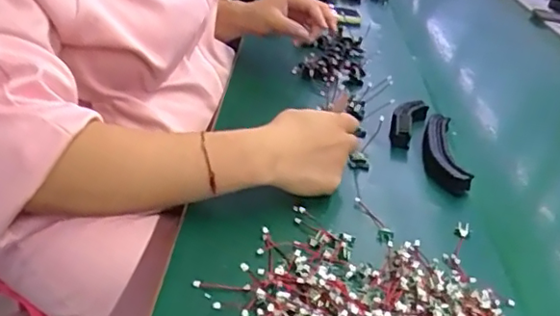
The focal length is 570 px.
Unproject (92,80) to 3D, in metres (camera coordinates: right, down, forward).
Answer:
(-0.210, -0.087, 0.639)

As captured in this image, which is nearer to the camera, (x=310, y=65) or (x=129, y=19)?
(x=129, y=19)

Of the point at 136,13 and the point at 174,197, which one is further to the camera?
the point at 136,13

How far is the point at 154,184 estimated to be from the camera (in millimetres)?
498

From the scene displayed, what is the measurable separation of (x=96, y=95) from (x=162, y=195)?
20.5 cm

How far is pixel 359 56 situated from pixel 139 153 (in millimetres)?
515

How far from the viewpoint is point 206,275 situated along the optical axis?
18.27 inches

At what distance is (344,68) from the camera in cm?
88.3

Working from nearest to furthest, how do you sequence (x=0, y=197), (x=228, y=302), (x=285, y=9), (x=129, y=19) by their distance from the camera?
(x=228, y=302) → (x=0, y=197) → (x=129, y=19) → (x=285, y=9)

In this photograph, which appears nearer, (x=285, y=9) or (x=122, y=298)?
(x=122, y=298)

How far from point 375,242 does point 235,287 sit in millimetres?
153

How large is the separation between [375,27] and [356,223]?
2.248 ft

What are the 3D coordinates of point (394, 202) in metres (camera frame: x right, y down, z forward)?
(0.126, 0.049, 0.623)

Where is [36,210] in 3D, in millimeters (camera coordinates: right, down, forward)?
(-219, 47, 510)

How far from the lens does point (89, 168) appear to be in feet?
1.635

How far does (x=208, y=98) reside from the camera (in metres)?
0.759

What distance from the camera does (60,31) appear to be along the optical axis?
1.843 ft

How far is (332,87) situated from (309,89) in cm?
3.5

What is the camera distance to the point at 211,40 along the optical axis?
80.5 cm

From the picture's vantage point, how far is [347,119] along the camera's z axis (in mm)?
586

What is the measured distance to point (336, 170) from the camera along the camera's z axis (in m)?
0.575

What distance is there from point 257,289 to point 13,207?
223 millimetres

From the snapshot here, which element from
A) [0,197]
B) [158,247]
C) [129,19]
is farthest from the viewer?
[158,247]
